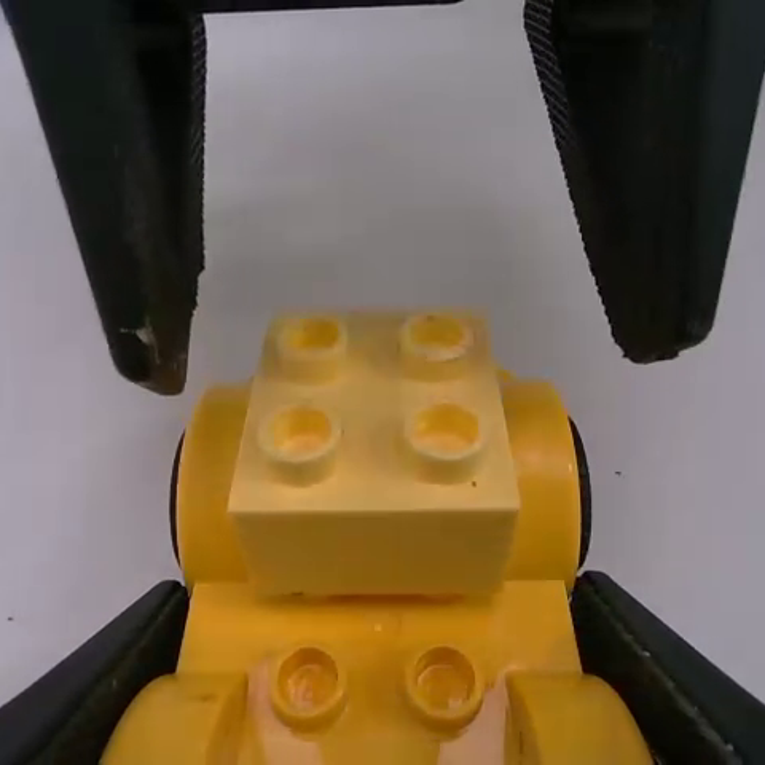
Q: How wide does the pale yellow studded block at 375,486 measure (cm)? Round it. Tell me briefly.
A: Width-wise, the pale yellow studded block at 375,486 comes in at 3 centimeters.
